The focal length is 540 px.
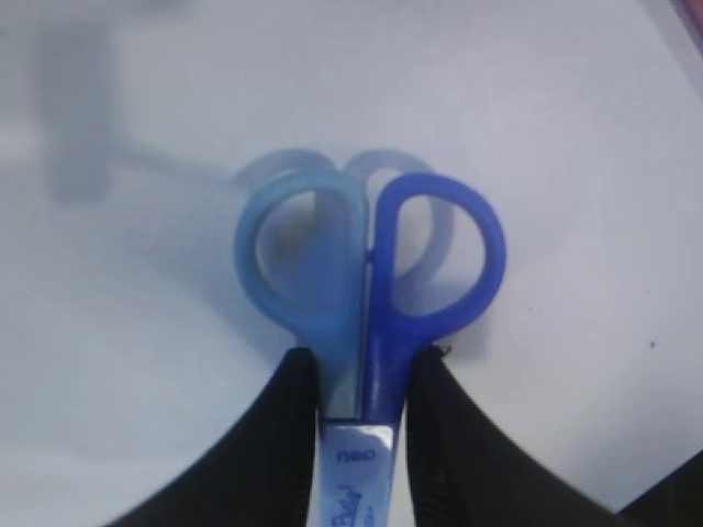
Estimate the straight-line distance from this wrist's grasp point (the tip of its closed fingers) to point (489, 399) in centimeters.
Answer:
3.5

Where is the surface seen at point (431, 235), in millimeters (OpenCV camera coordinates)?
(17, -2, 118)

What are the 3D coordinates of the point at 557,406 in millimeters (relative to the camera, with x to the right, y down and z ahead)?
(52, 41, 138)

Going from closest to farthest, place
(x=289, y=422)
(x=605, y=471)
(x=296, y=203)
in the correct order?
1. (x=289, y=422)
2. (x=296, y=203)
3. (x=605, y=471)

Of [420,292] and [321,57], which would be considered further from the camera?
[420,292]

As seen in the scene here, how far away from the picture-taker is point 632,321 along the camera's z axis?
0.13 meters

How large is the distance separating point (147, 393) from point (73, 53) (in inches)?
2.82

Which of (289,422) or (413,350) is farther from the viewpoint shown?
(413,350)

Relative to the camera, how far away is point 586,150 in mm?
114

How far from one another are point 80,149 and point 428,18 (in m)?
0.07

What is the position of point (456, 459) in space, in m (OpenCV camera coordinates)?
(0.015, 0.030, 0.077)

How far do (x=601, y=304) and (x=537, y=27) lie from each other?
0.213 ft

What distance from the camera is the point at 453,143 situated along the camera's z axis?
0.11m

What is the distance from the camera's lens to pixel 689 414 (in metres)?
0.14

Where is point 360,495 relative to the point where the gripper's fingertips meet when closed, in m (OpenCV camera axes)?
(0.000, 0.025, 0.002)

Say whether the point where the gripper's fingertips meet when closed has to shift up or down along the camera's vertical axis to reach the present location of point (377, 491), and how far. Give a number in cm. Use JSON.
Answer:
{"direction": "down", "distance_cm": 2.4}

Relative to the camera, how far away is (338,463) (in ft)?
0.39

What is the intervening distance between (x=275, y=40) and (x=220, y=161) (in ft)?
0.08

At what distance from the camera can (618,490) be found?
151 millimetres

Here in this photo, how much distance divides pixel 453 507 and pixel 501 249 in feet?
0.20

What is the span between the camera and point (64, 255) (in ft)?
0.35

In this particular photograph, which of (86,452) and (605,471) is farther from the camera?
(605,471)

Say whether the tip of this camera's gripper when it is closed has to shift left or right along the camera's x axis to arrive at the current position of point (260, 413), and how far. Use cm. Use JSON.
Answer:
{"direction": "left", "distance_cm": 1.7}

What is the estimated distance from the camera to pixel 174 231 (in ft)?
0.36

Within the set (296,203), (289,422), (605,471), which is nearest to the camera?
(289,422)

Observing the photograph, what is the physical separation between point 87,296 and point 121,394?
2.4cm

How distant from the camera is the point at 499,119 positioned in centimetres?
10.9
